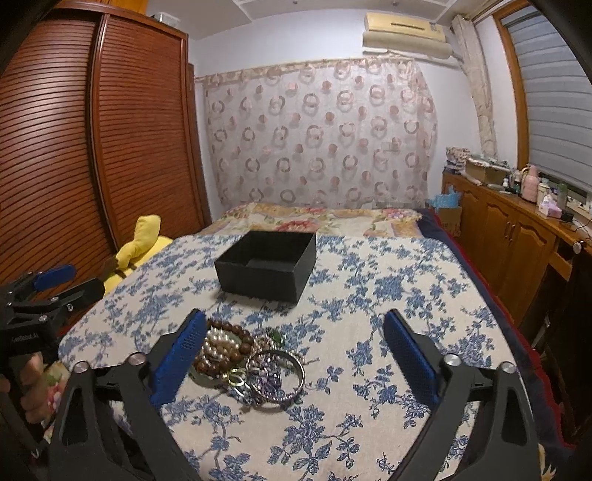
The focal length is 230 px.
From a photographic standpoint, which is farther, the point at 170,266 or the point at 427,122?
the point at 427,122

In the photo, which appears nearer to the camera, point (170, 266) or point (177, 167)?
point (170, 266)

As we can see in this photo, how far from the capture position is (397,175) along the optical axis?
1.970 meters

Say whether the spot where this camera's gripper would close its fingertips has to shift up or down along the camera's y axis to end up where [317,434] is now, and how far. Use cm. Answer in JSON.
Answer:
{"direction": "down", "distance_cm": 12.5}

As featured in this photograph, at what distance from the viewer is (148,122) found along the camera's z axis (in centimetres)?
86.5

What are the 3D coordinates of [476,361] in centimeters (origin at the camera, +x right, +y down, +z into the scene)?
(21.0, 13.0, 17.7)

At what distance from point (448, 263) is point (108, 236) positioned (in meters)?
1.175

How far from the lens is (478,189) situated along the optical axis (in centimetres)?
125.7

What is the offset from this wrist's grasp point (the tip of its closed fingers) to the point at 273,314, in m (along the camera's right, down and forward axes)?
(-0.030, 0.052, 0.173)

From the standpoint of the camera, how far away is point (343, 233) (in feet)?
4.000

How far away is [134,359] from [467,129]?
267.5cm

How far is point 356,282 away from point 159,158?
3.911ft

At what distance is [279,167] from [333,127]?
0.664m

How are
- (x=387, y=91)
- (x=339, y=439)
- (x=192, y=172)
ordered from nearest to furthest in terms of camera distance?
(x=339, y=439) < (x=192, y=172) < (x=387, y=91)

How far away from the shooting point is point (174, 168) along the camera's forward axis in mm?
1150

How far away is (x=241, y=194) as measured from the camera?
2363mm

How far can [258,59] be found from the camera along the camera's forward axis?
1680 millimetres

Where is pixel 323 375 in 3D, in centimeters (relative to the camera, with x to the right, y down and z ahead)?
(3.0, 13.0, 20.9)

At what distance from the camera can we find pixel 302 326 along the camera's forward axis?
0.915 feet

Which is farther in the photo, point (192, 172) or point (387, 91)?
point (387, 91)

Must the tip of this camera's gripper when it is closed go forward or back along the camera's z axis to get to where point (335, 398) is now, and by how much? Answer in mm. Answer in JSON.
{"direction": "forward", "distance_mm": 54}

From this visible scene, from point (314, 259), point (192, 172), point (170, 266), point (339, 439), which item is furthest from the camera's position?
point (192, 172)

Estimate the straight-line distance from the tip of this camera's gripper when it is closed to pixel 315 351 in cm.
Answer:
13.7

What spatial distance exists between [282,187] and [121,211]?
166.6 cm

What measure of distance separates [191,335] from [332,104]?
225.3cm

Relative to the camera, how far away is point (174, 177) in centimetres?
115.6

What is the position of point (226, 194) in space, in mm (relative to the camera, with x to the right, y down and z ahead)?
(-754, -611, 2393)
